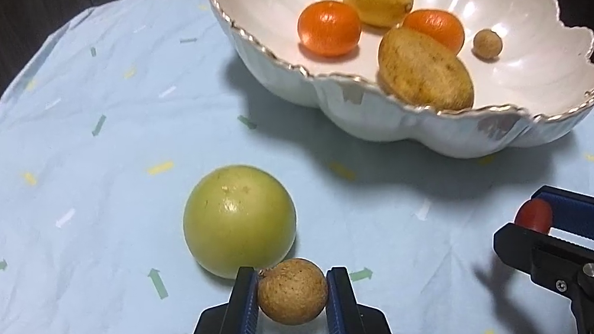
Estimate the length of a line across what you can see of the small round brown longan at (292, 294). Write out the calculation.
Physical size ≈ 2.1 cm
Opposite edges: (292, 258), (292, 325)
Size in pixels = 325 - 258 = 67 px
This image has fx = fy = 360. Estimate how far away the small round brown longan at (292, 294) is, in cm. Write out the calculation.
Distance = focal length × physical size / size in pixels = 360 × 2.1 / 67 = 11.3 cm
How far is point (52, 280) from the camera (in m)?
0.15
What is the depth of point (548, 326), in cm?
13.3
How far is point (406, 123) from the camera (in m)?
0.15
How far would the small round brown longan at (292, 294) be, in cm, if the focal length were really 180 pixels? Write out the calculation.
Distance = focal length × physical size / size in pixels = 180 × 2.1 / 67 = 5.6 cm
